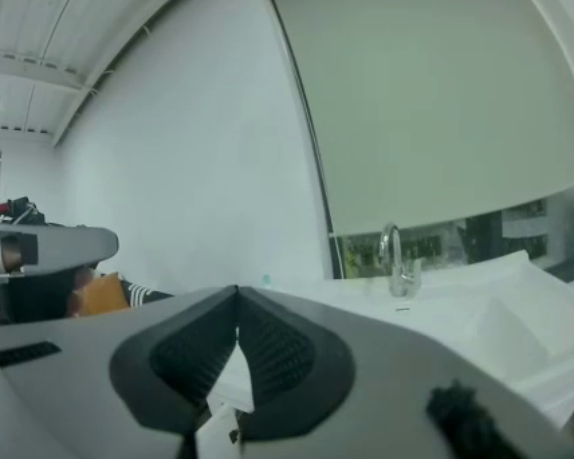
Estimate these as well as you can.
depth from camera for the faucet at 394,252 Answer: 0.626 m
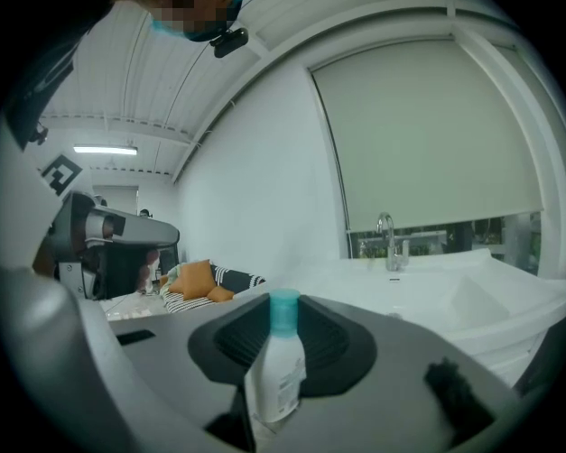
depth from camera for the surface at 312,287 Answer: 0.527 m
